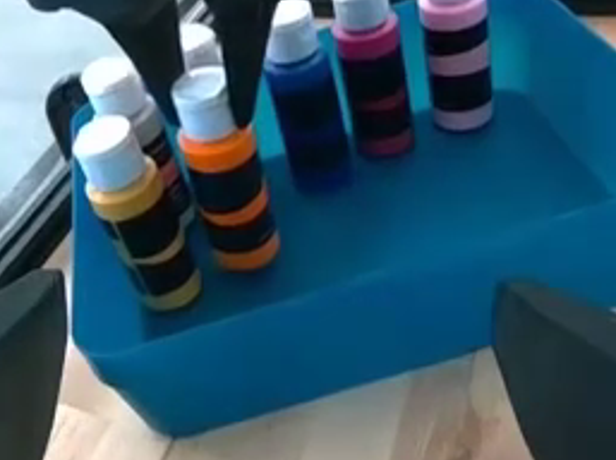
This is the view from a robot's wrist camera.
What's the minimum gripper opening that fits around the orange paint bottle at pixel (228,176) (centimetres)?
3.2 cm.
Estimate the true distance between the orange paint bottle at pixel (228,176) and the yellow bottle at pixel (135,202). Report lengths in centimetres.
4.2 cm.
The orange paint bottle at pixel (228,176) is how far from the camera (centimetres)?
34.2 cm.
